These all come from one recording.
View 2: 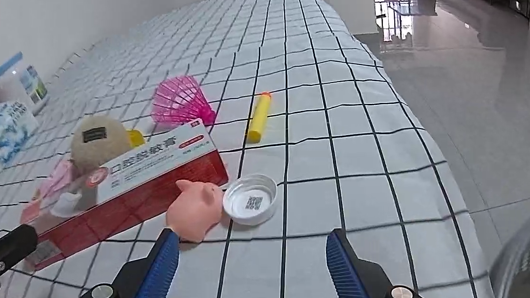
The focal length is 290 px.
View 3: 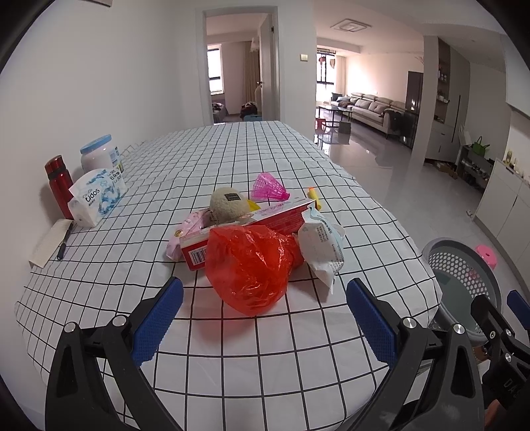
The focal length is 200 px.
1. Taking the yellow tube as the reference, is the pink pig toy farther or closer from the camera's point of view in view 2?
Closer.
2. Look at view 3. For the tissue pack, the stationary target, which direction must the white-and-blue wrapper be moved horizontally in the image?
Left.
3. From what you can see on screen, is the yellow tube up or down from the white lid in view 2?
Up.
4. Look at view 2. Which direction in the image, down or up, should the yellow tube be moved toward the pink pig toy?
Down.
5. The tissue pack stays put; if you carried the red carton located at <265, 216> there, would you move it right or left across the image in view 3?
Left.
